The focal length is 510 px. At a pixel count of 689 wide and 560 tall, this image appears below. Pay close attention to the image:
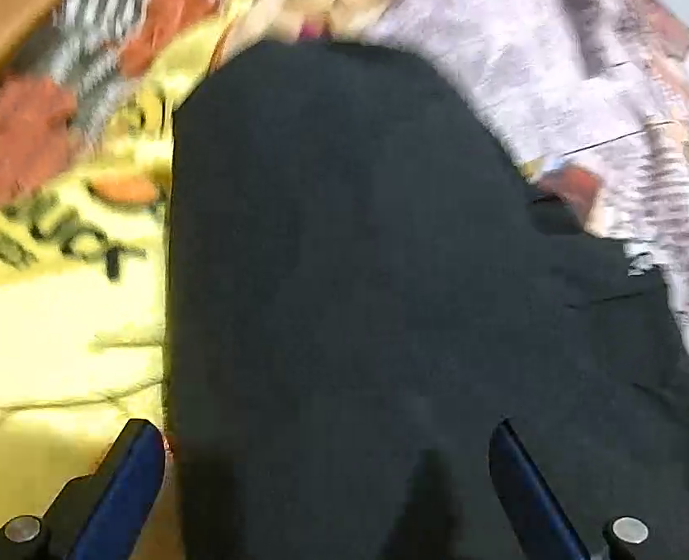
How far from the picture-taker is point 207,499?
0.455 ft

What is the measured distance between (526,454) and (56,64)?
457mm

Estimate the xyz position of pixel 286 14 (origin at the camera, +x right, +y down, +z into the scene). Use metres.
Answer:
(-0.041, -0.193, 0.332)

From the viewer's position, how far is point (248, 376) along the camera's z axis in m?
0.15

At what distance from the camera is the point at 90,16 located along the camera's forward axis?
443mm

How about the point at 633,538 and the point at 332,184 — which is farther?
the point at 332,184

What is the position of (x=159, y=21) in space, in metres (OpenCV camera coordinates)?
(-0.197, -0.280, 0.472)

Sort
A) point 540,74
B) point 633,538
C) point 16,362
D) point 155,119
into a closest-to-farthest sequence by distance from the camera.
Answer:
point 633,538, point 16,362, point 155,119, point 540,74

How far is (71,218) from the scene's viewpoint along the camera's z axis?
0.17m

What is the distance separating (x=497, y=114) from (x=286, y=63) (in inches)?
7.11

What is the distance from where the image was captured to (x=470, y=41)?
12.14 inches

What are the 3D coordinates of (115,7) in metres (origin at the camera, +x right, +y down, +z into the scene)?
(-0.247, -0.300, 0.457)

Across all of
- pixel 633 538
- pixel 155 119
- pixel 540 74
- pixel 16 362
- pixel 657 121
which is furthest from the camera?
pixel 657 121

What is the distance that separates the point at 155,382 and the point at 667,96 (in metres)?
0.53

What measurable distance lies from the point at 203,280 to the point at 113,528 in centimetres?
9.7

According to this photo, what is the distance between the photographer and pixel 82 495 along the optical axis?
0.251ft

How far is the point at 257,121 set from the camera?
17.5 cm

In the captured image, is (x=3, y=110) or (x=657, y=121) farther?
(x=657, y=121)

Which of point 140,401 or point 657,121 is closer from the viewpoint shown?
point 140,401

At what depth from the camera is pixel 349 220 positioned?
17.0 cm

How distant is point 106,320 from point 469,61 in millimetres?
274

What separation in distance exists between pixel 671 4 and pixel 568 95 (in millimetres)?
1152

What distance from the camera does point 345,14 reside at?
1.121 ft
